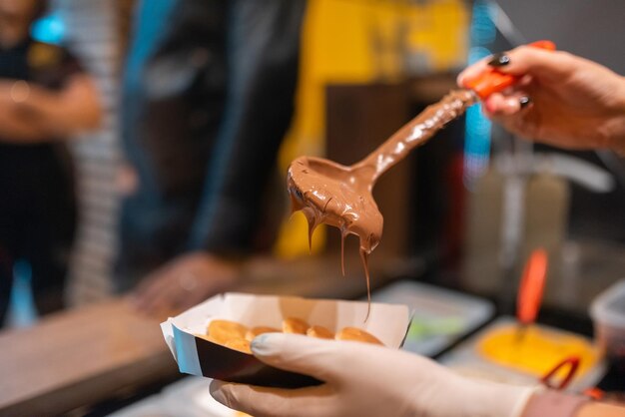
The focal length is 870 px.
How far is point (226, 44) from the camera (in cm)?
116.6
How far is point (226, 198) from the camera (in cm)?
112.9
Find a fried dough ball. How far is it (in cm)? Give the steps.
Pixel: (357, 335)
Endpoints: (336, 333), (383, 344)
Apparent span = sqrt((383 - 336)^2 + (344 - 333)^2) = 48 px
True span ≈ 3.4 cm
Depth = focal length * true span / apparent span = 870 * 3.4 / 48 = 61.6 cm
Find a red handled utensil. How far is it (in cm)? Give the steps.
Pixel: (531, 289)
Endpoints: (519, 340), (540, 249)
Apparent span = sqrt((540 - 519)^2 + (340 - 249)^2) = 93 px
True span ≈ 10.5 cm
Depth = focal length * true span / apparent span = 870 * 10.5 / 93 = 98.2 cm
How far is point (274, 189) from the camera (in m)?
1.22
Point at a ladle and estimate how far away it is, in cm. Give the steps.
Pixel: (358, 179)
Endpoints: (309, 220), (548, 41)
Apparent span = sqrt((548 - 309)^2 + (220 - 41)^2) = 299 px
True span ≈ 22.2 cm
Depth = focal length * true span / apparent span = 870 * 22.2 / 299 = 64.6 cm
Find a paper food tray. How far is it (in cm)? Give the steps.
Pixel: (269, 316)
Endpoints: (169, 346), (406, 316)
Apparent span = sqrt((406 - 169)^2 + (346 - 316)^2) = 239 px
True span ≈ 17.5 cm
Depth = focal length * true span / apparent span = 870 * 17.5 / 239 = 63.7 cm
